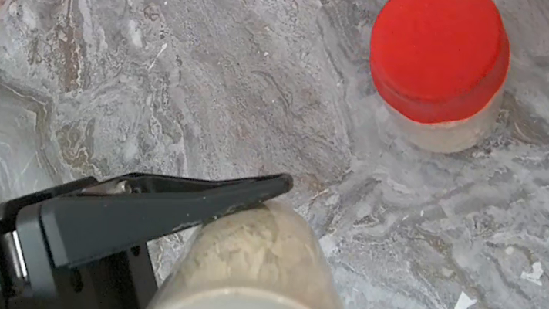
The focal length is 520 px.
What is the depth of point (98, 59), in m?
0.530
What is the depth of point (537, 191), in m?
0.348
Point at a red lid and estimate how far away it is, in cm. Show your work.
Pixel: (437, 52)
Opposite edges: (370, 50), (508, 50)
Size in pixels = 508 - 370 = 138 px
True size ≈ 6.7 cm
Distance from the camera = focal length × true size / size in pixels = 520 × 6.7 / 138 = 25.2 cm
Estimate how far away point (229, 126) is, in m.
0.453
